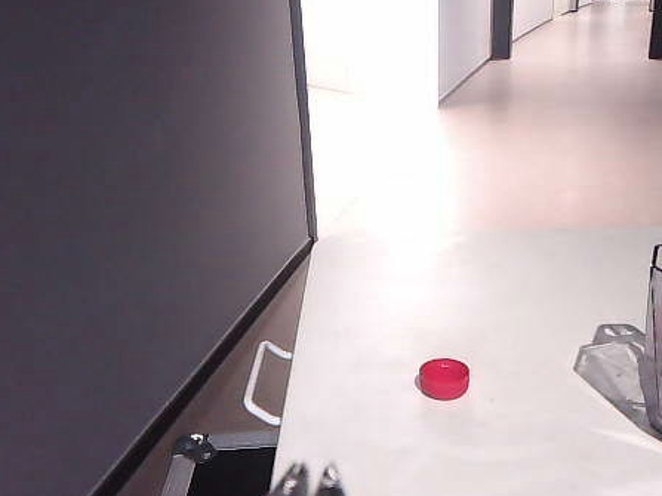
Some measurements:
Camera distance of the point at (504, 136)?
4256 millimetres
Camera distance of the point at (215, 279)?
1870 millimetres
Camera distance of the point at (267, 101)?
2136 millimetres
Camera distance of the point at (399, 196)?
3263 millimetres
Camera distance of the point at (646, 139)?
3988 millimetres
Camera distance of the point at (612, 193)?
3110 millimetres
